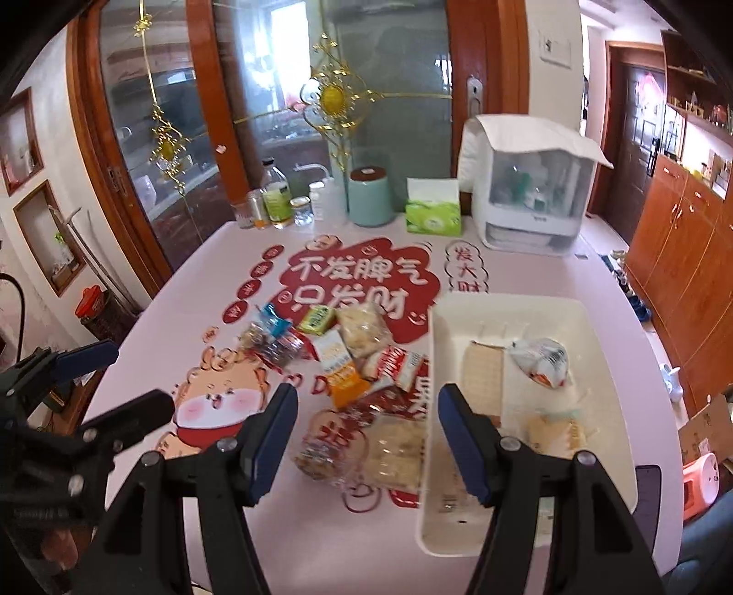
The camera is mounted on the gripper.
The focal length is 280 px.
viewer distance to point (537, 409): 31.5 cm
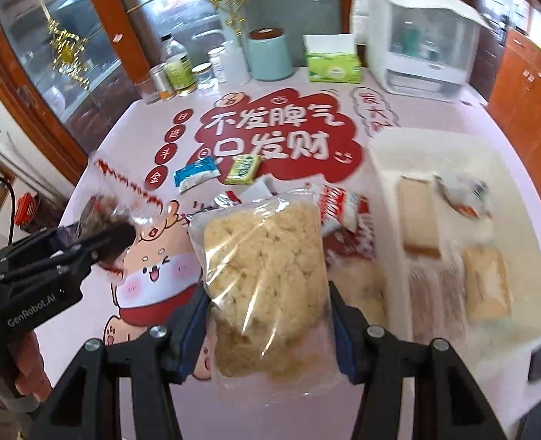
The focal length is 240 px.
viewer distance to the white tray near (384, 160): 30.9 cm
